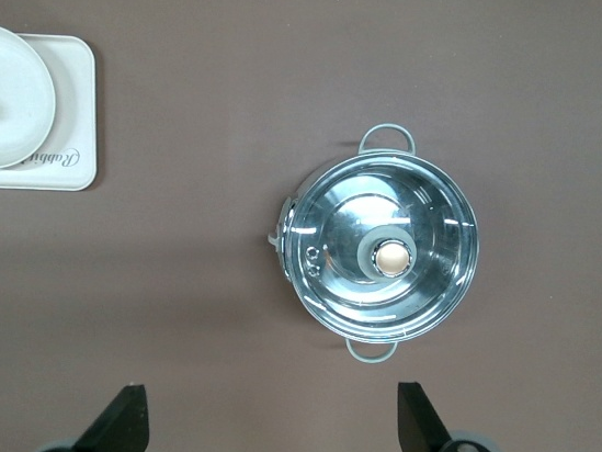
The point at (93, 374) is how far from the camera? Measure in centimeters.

67.0cm

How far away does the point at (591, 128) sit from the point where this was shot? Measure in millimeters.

650mm

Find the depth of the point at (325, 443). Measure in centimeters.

69.1cm

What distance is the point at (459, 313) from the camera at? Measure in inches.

26.5in

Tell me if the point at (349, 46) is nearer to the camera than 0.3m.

no

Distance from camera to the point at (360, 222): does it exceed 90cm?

no

